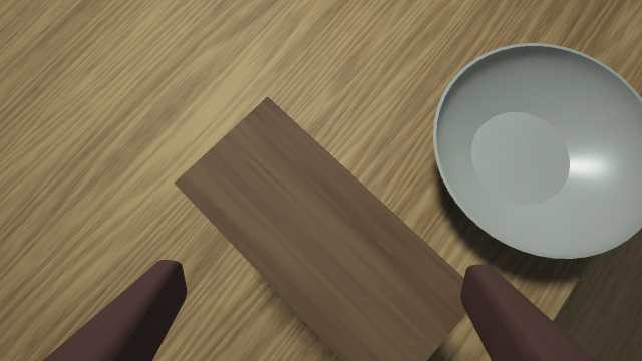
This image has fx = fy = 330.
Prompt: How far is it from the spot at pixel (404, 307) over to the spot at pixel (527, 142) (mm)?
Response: 211

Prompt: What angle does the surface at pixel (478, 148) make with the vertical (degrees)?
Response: 90

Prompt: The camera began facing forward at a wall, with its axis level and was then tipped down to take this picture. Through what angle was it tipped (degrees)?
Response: 77

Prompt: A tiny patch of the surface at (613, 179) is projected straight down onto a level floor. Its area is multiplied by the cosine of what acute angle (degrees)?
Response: 37

